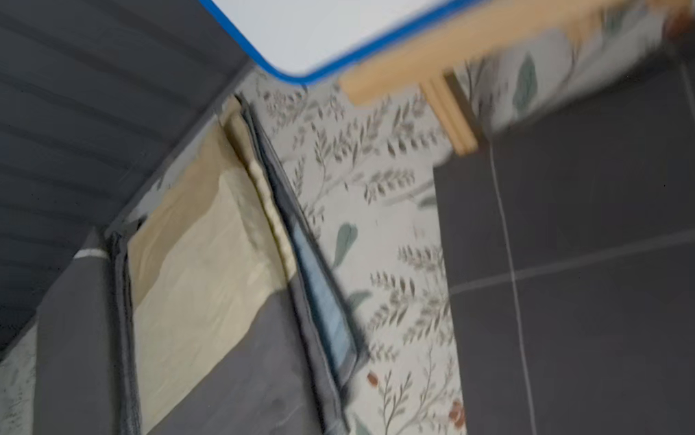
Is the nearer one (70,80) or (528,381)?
(528,381)

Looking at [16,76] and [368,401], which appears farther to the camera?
[16,76]

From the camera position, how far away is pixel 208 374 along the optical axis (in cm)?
36.8

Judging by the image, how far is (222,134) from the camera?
439 mm

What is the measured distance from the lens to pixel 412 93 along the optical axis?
1.040ft

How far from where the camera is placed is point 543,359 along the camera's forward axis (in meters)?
0.20

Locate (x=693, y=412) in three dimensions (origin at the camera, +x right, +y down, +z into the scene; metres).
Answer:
(0.133, 0.070, 0.149)

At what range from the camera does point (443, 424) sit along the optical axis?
0.24 meters

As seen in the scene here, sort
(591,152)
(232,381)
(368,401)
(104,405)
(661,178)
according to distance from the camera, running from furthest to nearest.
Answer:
1. (104,405)
2. (232,381)
3. (368,401)
4. (591,152)
5. (661,178)

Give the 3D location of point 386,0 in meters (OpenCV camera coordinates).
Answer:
(0.015, -0.070, 0.167)

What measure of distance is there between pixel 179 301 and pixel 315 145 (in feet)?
0.55

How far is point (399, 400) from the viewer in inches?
10.26

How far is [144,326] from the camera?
0.45 m

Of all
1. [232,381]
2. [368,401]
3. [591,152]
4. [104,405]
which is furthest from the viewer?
[104,405]

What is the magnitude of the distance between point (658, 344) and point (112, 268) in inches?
19.97

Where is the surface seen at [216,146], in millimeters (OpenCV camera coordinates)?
(-102, -53, 425)

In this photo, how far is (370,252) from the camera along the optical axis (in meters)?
0.31

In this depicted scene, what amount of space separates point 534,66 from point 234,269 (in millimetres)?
248

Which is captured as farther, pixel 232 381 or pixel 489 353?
pixel 232 381

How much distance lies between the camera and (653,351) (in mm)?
165

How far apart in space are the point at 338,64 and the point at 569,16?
0.09 m

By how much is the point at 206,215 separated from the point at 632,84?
32.9 cm

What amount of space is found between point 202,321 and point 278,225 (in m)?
0.10
